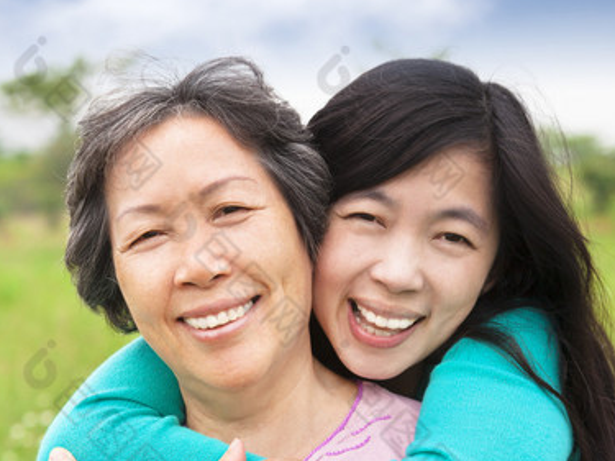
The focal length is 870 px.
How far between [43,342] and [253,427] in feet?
22.7

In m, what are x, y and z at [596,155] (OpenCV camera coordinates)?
(6.00, -1.57, 18.76)

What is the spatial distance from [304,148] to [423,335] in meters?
0.55

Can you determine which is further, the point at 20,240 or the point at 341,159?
the point at 20,240

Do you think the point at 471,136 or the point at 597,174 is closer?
the point at 471,136

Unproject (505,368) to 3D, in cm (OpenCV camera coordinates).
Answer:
(45, 32, 201)

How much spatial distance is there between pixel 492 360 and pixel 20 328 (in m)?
7.83

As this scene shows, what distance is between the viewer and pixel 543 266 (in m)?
2.31

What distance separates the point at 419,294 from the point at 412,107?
1.46ft

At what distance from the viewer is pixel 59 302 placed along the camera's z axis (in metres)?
9.84

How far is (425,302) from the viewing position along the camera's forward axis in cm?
210

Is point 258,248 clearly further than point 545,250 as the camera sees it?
No

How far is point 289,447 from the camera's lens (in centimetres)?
201

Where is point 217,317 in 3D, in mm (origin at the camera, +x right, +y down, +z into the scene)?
(-190, 183, 1809)

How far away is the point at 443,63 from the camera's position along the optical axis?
87.3 inches

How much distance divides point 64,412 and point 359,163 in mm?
946

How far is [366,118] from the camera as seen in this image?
2112mm

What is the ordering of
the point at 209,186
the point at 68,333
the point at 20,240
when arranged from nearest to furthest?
the point at 209,186
the point at 68,333
the point at 20,240

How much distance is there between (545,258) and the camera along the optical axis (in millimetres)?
2282

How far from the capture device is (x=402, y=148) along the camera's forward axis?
204 cm

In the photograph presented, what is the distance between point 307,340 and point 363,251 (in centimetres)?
26

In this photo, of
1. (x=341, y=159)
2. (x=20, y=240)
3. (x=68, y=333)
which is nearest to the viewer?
(x=341, y=159)

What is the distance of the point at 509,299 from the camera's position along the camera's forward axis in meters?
2.35
